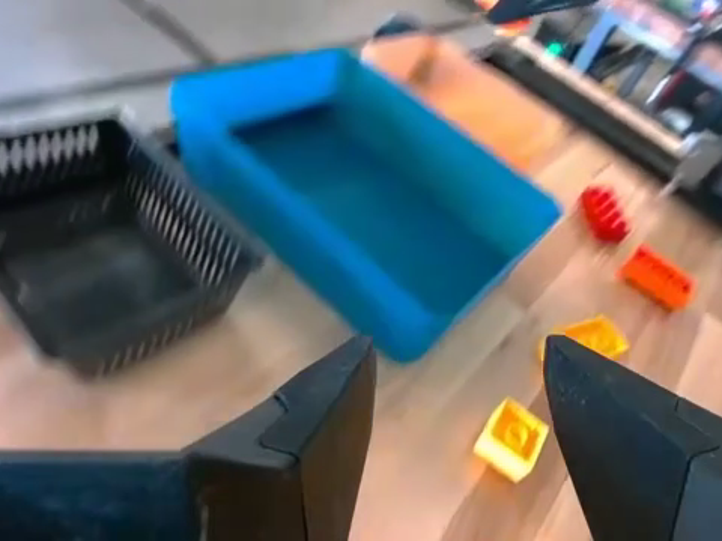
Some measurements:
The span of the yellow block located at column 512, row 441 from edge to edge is 1.4 inches.
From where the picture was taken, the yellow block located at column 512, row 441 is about 11.4 inches away.
